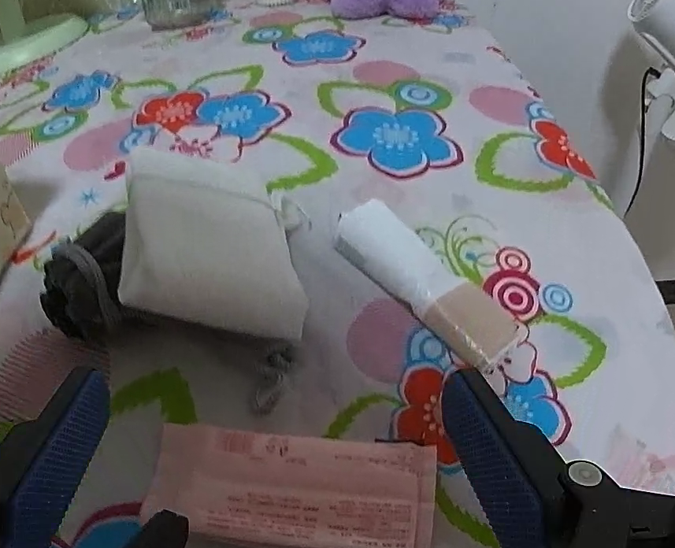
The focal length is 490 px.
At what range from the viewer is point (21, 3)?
538 millimetres

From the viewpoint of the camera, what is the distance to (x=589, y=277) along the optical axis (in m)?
0.211

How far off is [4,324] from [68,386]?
138mm

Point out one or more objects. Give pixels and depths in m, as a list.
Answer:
- desk [435, 73]: 0.364 m
- rolled white cloth [424, 286]: 0.190 m
- dark grey drawstring bag [81, 283]: 0.164 m
- white cloth pouch [212, 255]: 0.164 m

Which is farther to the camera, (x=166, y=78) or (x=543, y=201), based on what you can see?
(x=166, y=78)

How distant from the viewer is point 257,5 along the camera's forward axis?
0.524 metres

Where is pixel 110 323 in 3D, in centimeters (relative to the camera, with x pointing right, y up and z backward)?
(-8.7, -2.0, -17.3)

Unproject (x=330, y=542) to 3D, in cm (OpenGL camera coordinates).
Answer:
(0.0, -8.0, -12.8)

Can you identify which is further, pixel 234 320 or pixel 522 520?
pixel 234 320

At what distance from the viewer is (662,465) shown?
0.145 m

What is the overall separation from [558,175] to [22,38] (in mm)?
617

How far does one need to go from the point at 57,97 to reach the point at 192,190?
0.303 meters

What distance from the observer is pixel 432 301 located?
0.185 meters

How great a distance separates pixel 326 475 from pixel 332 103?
259mm

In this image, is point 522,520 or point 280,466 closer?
point 522,520

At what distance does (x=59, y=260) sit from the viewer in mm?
169

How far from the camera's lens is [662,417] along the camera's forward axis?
0.159 metres

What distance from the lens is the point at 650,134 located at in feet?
1.827
